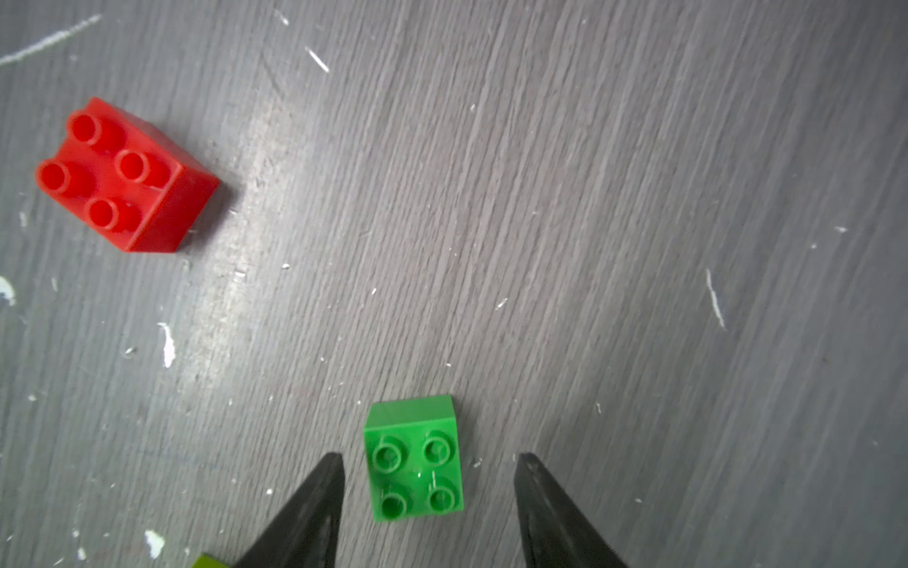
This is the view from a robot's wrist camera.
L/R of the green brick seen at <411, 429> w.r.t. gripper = left
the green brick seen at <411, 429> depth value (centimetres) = 11
